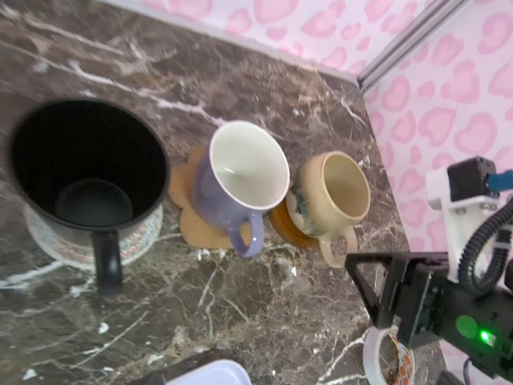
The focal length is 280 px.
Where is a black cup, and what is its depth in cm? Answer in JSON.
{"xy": [89, 162], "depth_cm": 24.1}
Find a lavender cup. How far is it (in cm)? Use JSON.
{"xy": [242, 176], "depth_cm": 35.6}
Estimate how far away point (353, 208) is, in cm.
37.2
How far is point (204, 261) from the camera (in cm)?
31.7
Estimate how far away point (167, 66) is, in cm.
35.9
